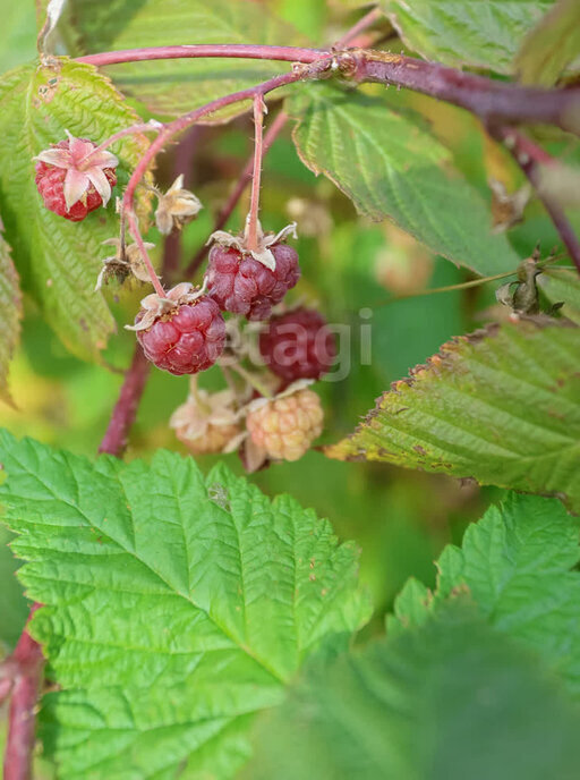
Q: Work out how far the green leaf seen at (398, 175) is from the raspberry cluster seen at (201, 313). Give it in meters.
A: 0.05m
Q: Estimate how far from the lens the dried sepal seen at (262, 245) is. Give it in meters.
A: 0.19m
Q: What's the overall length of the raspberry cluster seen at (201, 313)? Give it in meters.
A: 0.07m
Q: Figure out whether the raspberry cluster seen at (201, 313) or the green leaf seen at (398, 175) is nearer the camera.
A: the raspberry cluster
